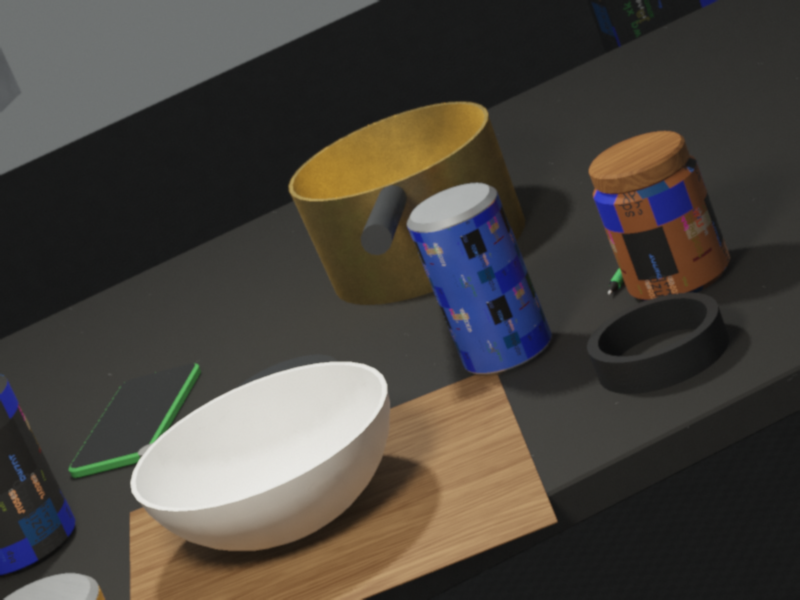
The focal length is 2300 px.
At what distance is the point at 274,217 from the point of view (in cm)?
209.7

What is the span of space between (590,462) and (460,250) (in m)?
0.201

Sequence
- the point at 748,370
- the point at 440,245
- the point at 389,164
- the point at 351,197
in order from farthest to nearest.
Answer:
1. the point at 389,164
2. the point at 351,197
3. the point at 440,245
4. the point at 748,370

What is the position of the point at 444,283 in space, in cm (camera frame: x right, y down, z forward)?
(3.1, -1.1, 157.7)

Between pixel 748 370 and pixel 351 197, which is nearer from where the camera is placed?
pixel 748 370

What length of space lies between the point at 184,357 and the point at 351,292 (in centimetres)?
15.1

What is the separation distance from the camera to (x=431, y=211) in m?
1.580

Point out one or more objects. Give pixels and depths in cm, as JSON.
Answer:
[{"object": "can", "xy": [480, 279], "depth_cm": 156.8}, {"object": "bowl", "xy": [266, 454], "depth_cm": 157.6}]

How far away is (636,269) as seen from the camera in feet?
5.252

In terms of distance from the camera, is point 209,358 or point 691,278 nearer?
point 691,278

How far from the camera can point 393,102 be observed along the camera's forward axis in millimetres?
5287

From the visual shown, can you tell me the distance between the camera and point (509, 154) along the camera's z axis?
2.013m

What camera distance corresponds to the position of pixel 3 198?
18.989 feet

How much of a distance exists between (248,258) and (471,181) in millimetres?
313

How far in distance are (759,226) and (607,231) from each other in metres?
0.130

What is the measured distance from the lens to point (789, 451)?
313.1cm

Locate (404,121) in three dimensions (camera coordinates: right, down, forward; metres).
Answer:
(0.004, -0.148, 1.907)

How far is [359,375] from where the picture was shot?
154.1 centimetres
